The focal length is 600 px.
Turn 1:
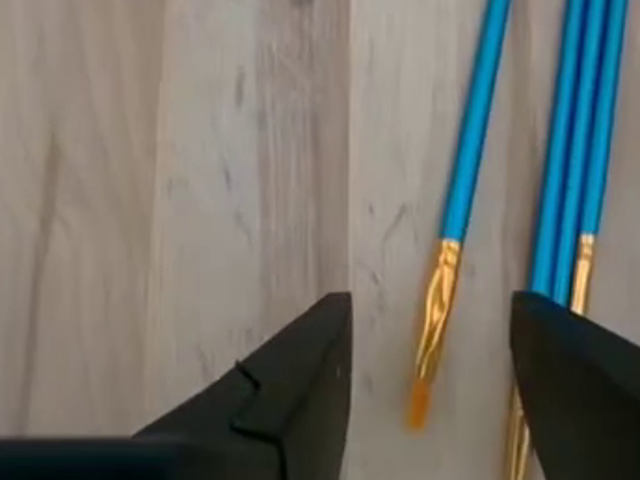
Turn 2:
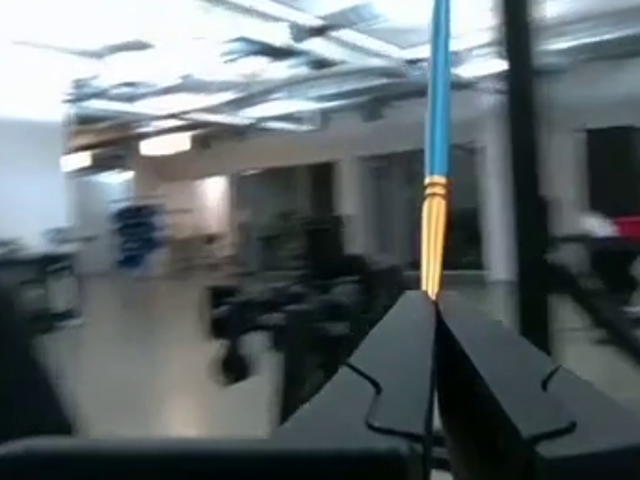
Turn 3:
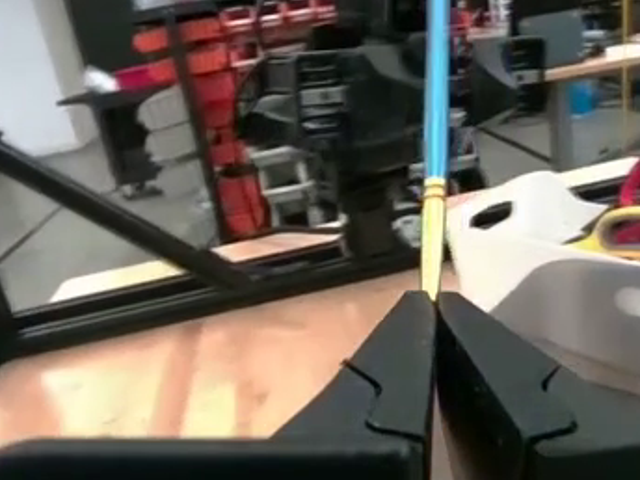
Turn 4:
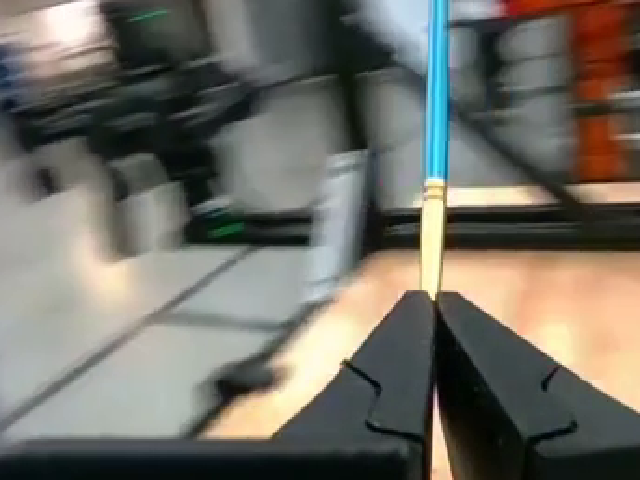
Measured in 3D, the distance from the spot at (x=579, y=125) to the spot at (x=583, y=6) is 48.2 cm.
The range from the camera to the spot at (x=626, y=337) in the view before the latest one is 34.7 cm.
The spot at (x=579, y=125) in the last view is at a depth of 241.5 cm.
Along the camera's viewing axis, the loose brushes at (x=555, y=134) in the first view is 13.8 cm out.
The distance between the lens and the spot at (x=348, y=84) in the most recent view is 57.5 cm.
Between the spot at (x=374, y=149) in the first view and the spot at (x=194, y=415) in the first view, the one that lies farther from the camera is the spot at (x=374, y=149) in the first view.
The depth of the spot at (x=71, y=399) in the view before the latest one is 49.5 cm.
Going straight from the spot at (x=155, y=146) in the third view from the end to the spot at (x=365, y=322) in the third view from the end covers 533.0 cm.
